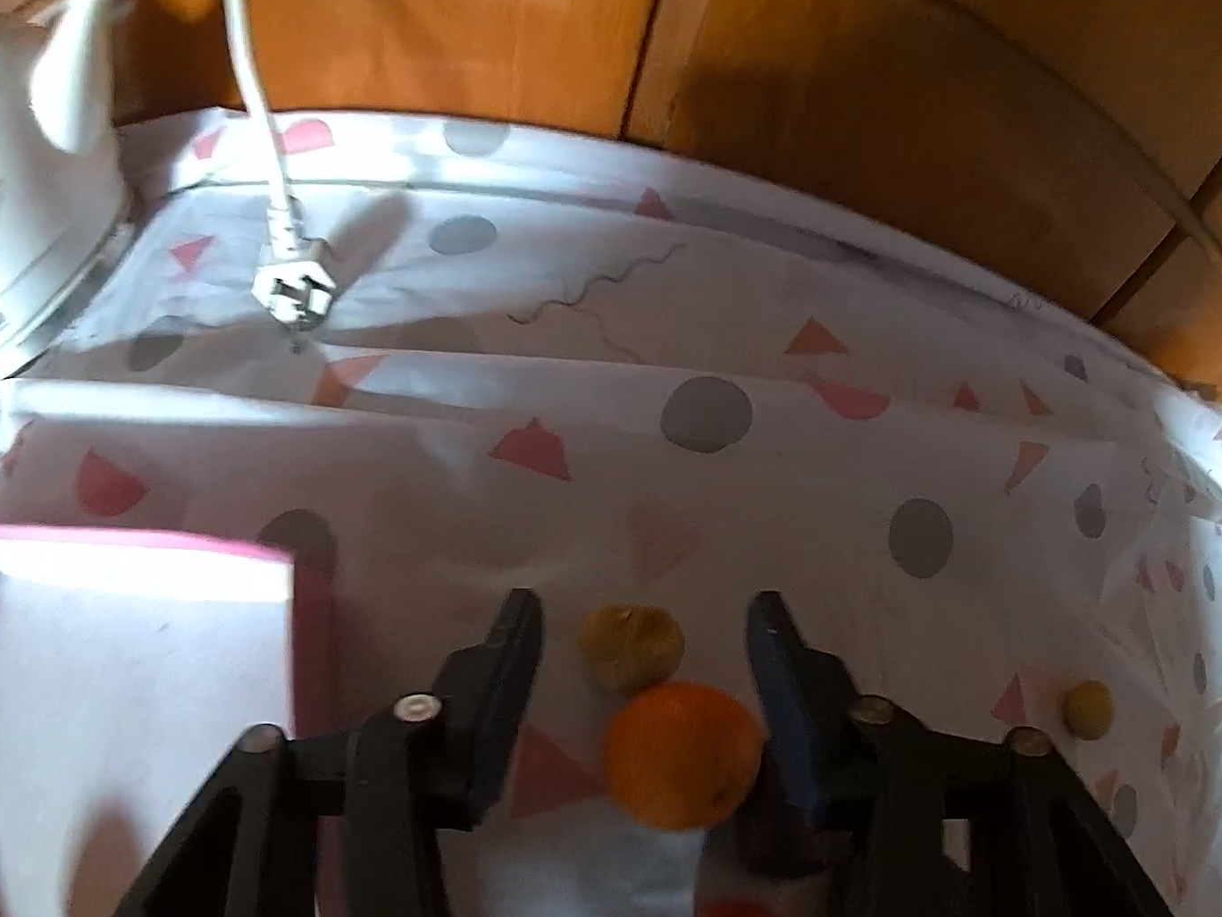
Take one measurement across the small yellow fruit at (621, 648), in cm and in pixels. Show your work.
Actual span ≈ 2.7 cm
Endpoints: (585, 664), (679, 625)
Span in pixels = √((679 - 585)² + (664 - 625)²) = 102 px
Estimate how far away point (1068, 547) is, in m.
0.219
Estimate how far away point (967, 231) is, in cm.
28.5
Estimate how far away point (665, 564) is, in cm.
16.8
